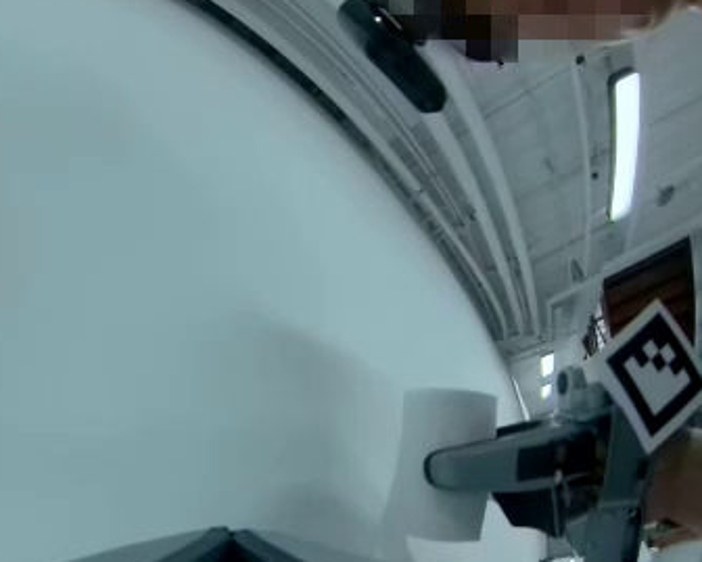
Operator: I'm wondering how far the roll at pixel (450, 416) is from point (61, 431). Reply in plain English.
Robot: About 0.224 m.
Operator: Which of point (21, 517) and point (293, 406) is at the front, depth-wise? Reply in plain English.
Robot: Point (21, 517).
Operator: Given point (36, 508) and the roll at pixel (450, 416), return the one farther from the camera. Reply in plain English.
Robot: The roll at pixel (450, 416).
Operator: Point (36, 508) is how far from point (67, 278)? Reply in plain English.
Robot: Just about 0.116 m.
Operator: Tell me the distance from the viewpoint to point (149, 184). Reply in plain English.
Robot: Roughly 0.216 m from the viewpoint.
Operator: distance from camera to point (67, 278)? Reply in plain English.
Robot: That's 0.122 m.
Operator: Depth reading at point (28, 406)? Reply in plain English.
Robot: 0.076 m.
